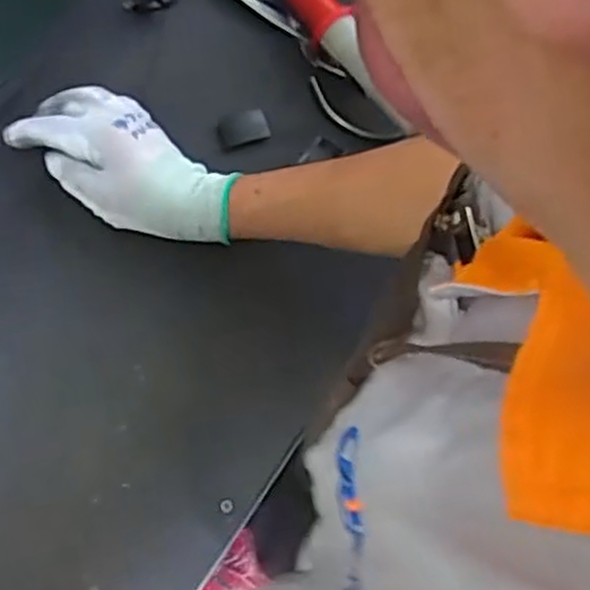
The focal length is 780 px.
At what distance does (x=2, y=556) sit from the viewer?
50.8 centimetres

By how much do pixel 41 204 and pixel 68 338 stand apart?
0.112 metres

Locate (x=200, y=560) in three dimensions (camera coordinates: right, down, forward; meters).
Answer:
(-0.066, 0.175, 0.532)

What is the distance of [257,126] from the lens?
1.988ft

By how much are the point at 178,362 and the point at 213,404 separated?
0.040m

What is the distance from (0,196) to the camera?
0.576m

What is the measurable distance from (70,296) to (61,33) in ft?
0.721

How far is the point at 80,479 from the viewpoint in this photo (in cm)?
52.8

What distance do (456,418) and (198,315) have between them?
36.8 centimetres

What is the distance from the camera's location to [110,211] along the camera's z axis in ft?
1.731

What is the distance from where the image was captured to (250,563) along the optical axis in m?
0.746

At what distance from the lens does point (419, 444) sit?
230 mm

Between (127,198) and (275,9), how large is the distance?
0.726 feet

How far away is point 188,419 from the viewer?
1.804 ft

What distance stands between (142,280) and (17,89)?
184 mm

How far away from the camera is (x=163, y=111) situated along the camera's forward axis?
1.971 ft

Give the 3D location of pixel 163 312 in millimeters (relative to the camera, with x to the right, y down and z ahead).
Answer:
(-100, 13, 577)

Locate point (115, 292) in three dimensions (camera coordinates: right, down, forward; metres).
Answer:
(-0.136, -0.002, 0.576)
